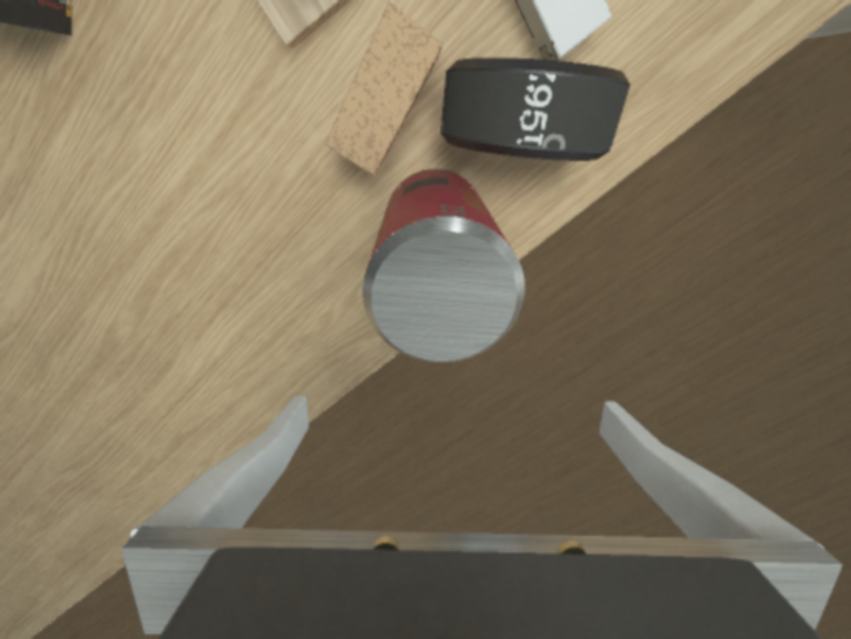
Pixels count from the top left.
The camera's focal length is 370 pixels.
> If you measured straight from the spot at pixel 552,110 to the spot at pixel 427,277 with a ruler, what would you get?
8.3 cm
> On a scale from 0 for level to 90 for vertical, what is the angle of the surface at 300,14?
0 deg
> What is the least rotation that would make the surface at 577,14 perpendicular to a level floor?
90 deg
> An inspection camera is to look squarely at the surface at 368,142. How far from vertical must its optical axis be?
0 deg
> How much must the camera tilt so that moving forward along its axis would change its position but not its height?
60 deg
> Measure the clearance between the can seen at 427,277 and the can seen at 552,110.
1.8 cm
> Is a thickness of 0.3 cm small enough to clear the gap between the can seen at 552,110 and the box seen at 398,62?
yes
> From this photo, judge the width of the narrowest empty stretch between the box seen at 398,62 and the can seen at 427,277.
1.6 cm
